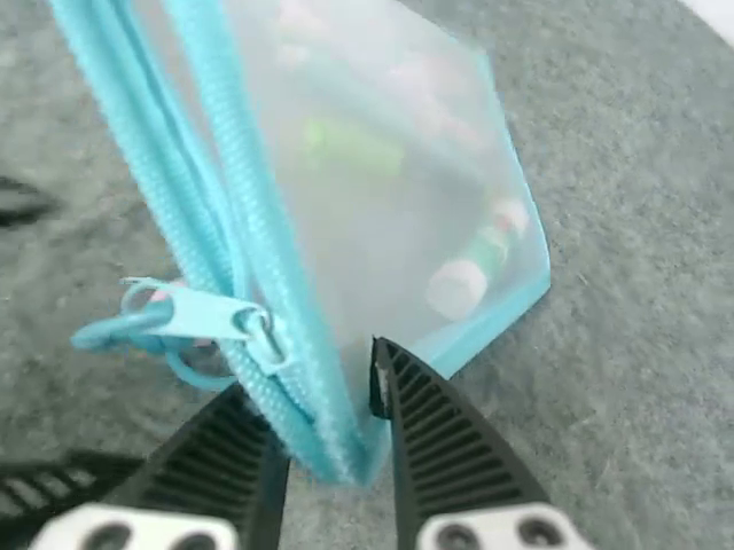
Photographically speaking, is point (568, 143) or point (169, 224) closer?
point (169, 224)

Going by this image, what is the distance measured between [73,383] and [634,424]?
0.827ft

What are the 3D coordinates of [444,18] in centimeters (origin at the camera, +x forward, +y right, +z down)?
(30.0, 3.8, -14.9)

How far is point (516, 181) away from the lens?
10.74 inches

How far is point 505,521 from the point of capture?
75 mm

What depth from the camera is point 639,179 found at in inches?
11.57

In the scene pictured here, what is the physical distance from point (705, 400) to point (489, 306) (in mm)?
128

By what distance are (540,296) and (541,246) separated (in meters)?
0.026

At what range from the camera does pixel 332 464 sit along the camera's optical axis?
11.4cm

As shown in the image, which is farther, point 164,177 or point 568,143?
point 568,143

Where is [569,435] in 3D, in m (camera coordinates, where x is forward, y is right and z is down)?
(0.244, 0.090, 0.075)

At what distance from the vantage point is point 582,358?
25.6cm

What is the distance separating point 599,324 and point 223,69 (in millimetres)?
228

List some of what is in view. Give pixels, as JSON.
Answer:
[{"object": "frosted clear plastic pouch", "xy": [379, 172]}]

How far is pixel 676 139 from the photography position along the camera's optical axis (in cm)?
30.8

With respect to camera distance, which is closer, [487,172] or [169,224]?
[169,224]

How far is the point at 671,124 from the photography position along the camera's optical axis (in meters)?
0.311

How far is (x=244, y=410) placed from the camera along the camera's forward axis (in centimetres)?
10.5
